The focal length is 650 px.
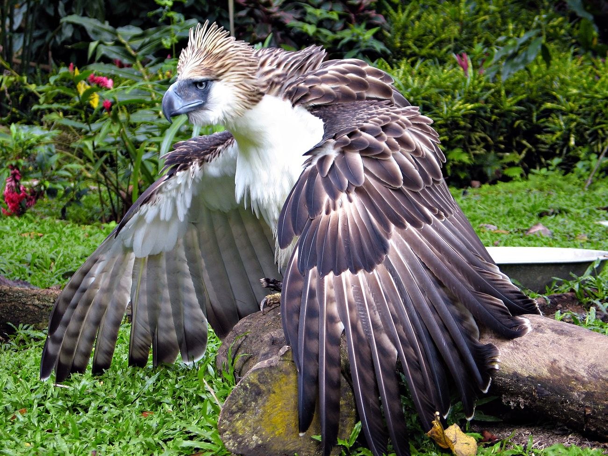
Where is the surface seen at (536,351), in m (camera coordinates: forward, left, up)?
(2.36, -0.85, -0.45)

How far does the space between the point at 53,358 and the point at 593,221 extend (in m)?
4.76

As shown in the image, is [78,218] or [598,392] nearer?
[598,392]

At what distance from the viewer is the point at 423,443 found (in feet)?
7.86

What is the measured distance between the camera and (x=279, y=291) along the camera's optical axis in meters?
3.46

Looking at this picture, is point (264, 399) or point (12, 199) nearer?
point (264, 399)

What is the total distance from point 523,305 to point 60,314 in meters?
2.26

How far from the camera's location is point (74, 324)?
331 centimetres

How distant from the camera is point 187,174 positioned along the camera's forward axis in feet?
11.1

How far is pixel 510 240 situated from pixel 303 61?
2.67 metres

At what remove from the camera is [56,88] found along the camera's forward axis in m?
6.13

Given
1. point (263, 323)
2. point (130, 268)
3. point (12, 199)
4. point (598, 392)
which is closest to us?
point (598, 392)

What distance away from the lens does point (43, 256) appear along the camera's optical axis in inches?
194

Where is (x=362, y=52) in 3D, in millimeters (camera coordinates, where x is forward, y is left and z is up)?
(9109, -831, 2477)

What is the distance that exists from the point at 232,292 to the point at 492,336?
1613 mm

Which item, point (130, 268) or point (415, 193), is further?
point (130, 268)

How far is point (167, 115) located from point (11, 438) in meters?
1.62

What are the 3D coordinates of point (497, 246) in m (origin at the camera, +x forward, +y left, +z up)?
(4.79, -1.43, -0.14)

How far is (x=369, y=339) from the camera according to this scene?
7.18 feet

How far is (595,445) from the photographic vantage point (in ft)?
7.63

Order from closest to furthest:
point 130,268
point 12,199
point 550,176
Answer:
point 130,268 < point 12,199 < point 550,176

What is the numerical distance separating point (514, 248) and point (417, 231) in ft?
6.23

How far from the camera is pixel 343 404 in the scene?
2369mm
